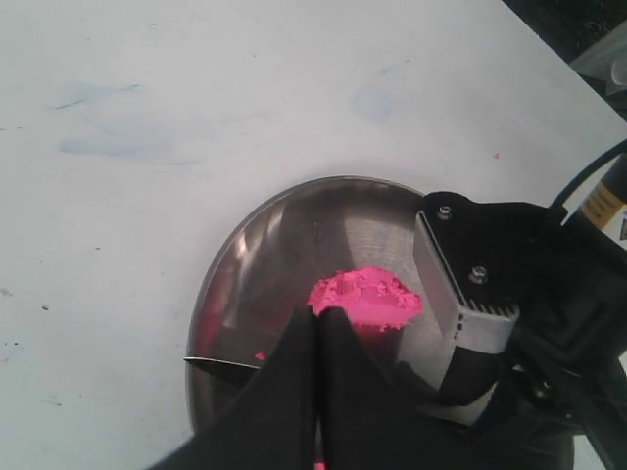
* **closer to viewer point (282, 379) vs point (559, 97):** point (282, 379)
* **closer to viewer point (229, 339) vs point (531, 48):** point (229, 339)
* **closer to viewer point (57, 107) vs point (308, 34):** point (57, 107)
